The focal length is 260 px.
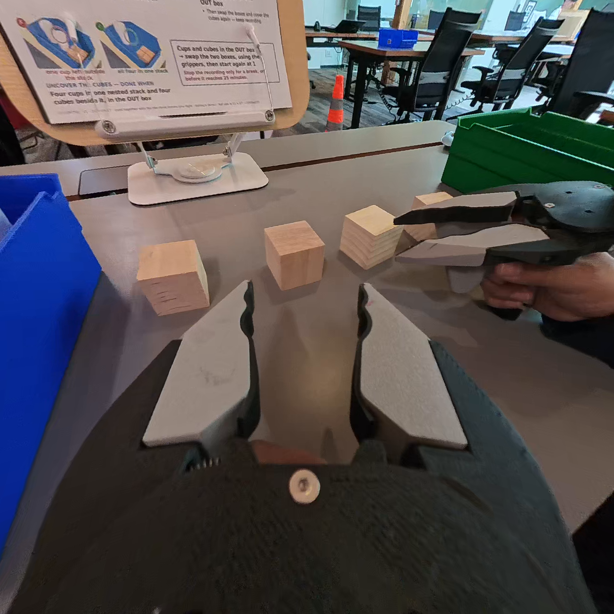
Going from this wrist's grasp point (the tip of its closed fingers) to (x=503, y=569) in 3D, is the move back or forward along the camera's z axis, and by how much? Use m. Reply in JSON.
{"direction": "back", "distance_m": 0.112}

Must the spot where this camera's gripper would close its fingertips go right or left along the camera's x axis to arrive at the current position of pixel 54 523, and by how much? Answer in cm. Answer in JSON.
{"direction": "left", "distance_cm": 4.7}

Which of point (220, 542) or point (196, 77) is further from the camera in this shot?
point (196, 77)

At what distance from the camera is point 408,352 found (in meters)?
0.086

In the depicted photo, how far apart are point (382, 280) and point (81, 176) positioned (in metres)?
0.542

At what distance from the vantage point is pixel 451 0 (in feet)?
15.791

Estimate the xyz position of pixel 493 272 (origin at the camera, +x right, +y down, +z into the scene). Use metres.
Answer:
(0.161, -0.029, 0.222)

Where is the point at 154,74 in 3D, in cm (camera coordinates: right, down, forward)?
(-17.5, -26.6, 29.6)

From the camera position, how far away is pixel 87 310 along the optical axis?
0.851 ft

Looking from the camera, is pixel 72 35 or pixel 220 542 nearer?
pixel 220 542

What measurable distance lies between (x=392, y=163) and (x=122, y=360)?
594mm

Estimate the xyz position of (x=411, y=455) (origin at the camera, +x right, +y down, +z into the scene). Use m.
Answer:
(0.025, 0.036, 0.062)

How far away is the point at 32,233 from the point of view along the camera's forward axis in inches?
7.56

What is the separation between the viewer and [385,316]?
0.104 metres

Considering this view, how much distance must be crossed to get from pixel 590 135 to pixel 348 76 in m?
4.725

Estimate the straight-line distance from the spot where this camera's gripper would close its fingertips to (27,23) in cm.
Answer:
37.8

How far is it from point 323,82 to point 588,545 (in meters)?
6.588

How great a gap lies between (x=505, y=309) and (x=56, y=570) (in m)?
0.340

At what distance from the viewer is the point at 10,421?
15.9 centimetres

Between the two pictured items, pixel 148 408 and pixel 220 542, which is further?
pixel 148 408

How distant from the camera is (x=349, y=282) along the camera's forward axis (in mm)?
307

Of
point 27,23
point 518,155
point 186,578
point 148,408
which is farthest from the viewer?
point 518,155

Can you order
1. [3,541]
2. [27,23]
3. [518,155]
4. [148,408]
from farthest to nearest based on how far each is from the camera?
[518,155], [27,23], [3,541], [148,408]

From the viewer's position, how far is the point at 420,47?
7.934 ft

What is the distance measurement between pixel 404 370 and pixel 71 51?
0.430 m

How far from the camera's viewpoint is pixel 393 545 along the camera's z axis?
0.140 ft

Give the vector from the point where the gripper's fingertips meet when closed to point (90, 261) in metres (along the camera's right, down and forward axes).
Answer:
(-0.230, -0.034, 0.122)
